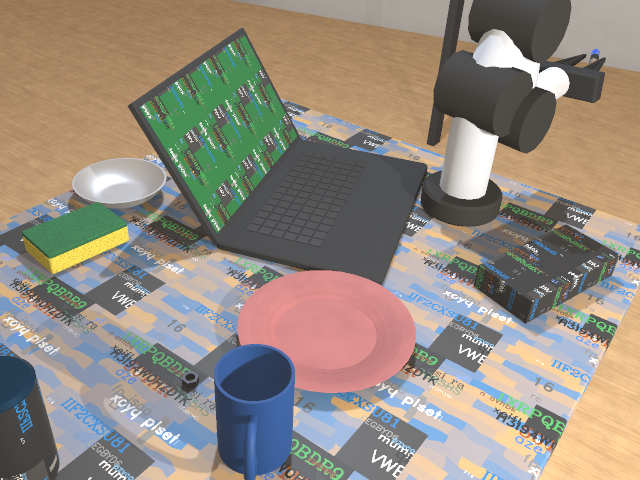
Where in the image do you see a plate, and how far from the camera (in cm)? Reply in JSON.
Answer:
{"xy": [331, 329], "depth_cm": 77.9}

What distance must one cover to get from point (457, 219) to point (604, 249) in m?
0.21

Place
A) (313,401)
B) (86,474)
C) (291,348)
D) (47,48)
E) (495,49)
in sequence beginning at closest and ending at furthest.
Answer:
(86,474) < (313,401) < (291,348) < (495,49) < (47,48)

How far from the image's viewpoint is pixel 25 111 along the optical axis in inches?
113.07

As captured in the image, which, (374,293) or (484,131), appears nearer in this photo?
(374,293)

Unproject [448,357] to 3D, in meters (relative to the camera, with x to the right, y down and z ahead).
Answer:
(0.149, 0.136, 0.757)

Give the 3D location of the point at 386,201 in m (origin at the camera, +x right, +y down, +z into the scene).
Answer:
(0.103, -0.060, 1.012)

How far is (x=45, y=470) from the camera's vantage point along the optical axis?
57.9cm

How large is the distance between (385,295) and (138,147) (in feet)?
6.75

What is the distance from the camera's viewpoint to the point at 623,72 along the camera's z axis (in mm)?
3710

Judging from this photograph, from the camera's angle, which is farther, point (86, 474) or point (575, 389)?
point (575, 389)

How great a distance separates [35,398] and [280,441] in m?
0.22

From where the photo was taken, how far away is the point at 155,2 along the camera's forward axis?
4347mm

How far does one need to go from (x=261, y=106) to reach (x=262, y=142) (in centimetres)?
6.8

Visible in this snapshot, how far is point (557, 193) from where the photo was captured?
8.294 ft

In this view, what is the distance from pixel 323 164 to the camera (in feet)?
3.60

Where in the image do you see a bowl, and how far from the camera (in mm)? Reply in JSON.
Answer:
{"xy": [119, 182], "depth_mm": 1031}

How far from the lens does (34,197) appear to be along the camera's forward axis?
2304 mm

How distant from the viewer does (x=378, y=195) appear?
40.38 inches
